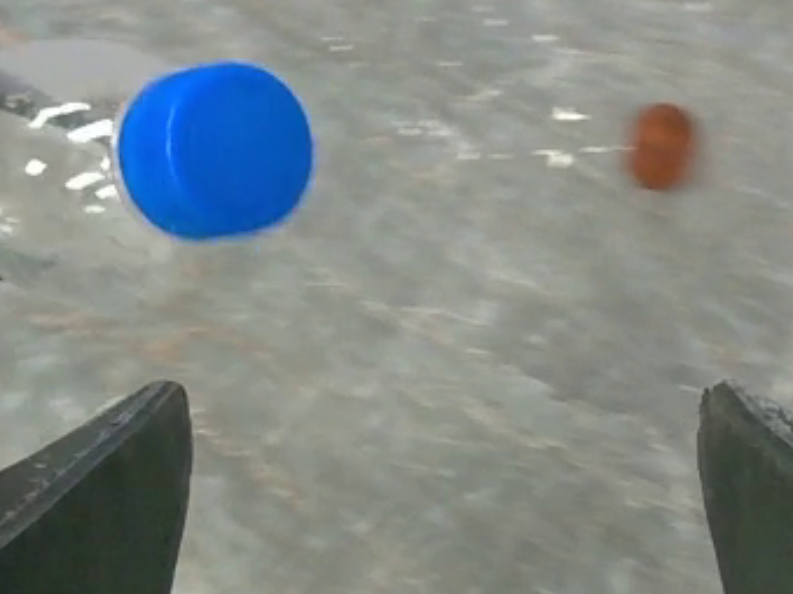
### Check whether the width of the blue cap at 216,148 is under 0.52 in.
No

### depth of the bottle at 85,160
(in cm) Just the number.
18.7

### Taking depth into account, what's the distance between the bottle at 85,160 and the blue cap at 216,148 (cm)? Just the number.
3.8

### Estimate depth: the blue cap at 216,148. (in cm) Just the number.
16.4

